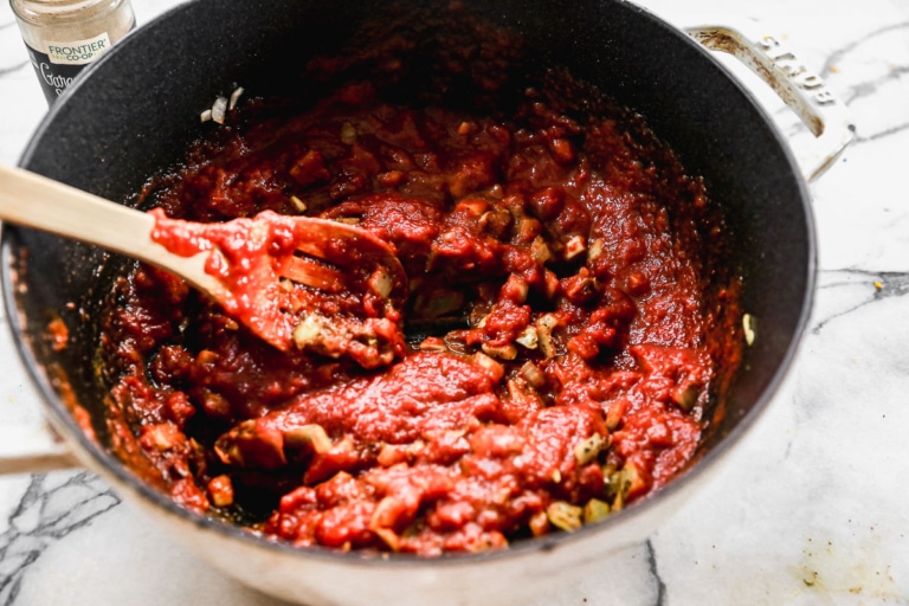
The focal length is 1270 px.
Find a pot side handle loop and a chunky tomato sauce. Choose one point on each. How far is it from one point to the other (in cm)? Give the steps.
Pot side handle loop: pixel (787, 90), depth ~ 44.4 cm
Chunky tomato sauce: pixel (479, 333), depth ~ 48.3 cm
Difference across the image ~ 13.7 cm
Depth difference = 48.3 - 44.4 = 3.9 cm
Total distance = sqrt(difference across the image**2 + depth difference**2) = sqrt(13.7**2 + 3.9**2) = 14.2 cm
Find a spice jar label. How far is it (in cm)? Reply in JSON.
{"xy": [57, 69], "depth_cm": 51.3}
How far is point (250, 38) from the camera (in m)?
0.478
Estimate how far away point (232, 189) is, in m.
0.492
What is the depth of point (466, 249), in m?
0.492
